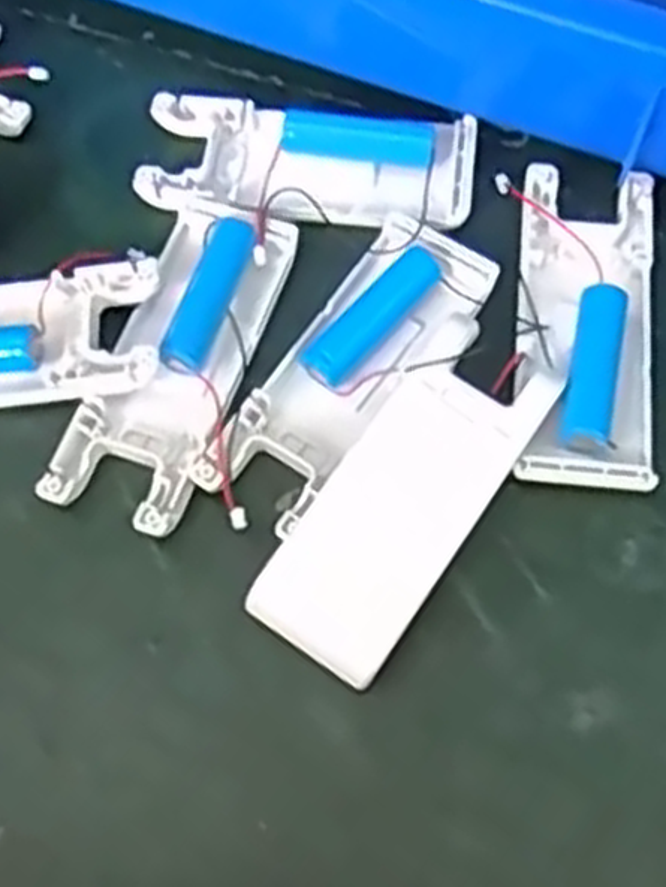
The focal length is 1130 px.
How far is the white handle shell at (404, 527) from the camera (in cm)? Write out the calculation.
Endpoints: (546, 372), (342, 682)
Actual size ≈ 10.1 cm
Size in the image = √((546 − 342)² + (682 − 372)²) = 371 px
Depth = focal length × actual size ÷ size in the image = 1130 × 10.1 ÷ 371 = 30.8 cm
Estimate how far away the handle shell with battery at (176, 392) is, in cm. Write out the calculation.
Endpoints: (273, 219), (134, 527)
Actual size ≈ 10.0 cm
Size in the image = √((273 − 134)² + (527 − 219)²) = 338 px
Depth = focal length × actual size ÷ size in the image = 1130 × 10.0 ÷ 338 = 33.4 cm
